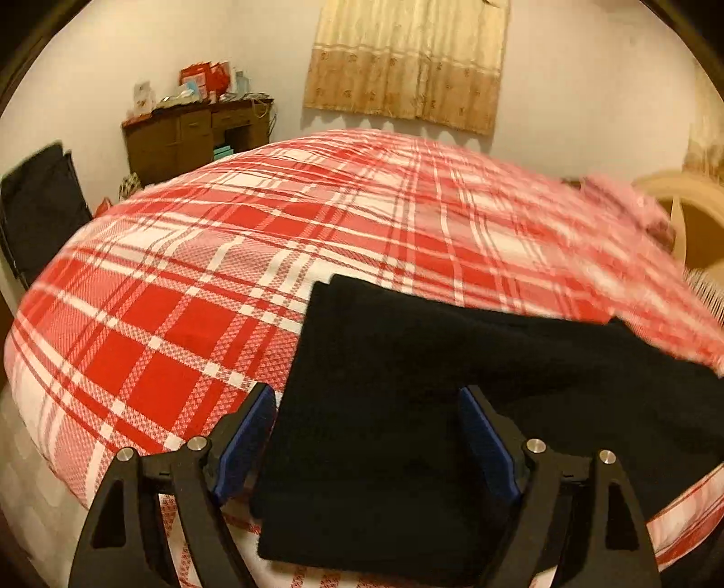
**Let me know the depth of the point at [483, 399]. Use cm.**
9

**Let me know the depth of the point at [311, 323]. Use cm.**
13

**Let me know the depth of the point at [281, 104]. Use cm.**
181

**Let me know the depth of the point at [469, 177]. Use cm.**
53

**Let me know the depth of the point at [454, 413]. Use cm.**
11

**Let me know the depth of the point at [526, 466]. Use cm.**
6

